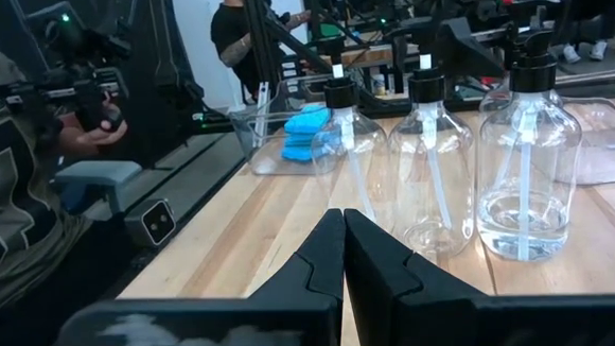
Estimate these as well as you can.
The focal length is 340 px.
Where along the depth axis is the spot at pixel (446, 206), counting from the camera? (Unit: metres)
Estimated at 0.286 metres.
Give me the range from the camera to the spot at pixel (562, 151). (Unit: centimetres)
Looks like 25.1 centimetres.
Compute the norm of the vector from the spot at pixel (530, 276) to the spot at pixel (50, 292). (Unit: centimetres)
roughly 57.4 centimetres
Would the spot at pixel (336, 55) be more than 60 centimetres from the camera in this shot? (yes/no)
no
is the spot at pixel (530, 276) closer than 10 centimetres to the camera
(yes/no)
no
